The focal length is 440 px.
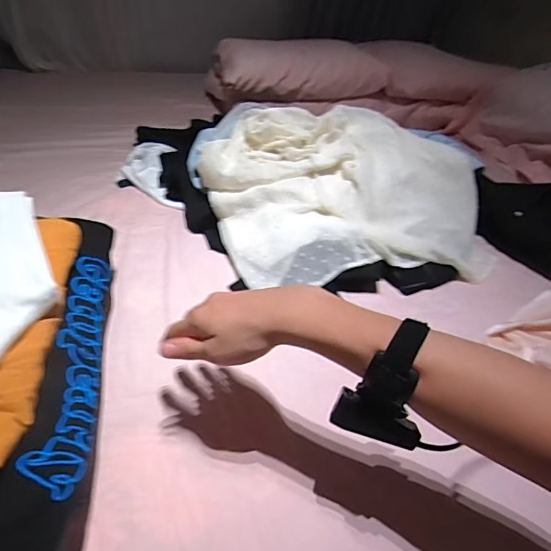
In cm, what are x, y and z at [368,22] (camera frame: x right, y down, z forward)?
(40.4, -109.7, 188.6)

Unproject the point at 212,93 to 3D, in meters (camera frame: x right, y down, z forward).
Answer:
(-0.207, -0.599, 1.432)

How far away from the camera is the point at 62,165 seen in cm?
99.7

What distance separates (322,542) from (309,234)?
0.420 metres

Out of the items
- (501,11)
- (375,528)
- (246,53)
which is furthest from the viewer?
(501,11)

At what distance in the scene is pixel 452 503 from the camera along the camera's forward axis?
417 millimetres

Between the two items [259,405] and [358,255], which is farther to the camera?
[358,255]

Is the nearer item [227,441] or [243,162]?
[227,441]

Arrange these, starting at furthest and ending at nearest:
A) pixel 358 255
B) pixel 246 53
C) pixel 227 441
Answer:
pixel 246 53 → pixel 358 255 → pixel 227 441

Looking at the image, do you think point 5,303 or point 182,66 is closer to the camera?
point 5,303

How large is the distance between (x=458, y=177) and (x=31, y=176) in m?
0.874

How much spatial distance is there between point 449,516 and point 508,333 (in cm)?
29.7

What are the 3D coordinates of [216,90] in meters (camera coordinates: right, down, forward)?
(-0.188, -0.587, 1.380)

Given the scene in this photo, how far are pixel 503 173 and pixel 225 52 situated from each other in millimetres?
875

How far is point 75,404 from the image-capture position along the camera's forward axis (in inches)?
15.79

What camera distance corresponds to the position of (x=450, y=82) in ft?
4.381

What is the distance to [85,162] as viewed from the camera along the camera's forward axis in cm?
102.3

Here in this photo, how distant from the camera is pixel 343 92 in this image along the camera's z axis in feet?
4.094

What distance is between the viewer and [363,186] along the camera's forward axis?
761 millimetres

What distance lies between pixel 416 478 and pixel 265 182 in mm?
511

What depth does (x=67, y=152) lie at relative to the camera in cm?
106.5

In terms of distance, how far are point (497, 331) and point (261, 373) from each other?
1.128ft

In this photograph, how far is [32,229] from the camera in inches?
20.06
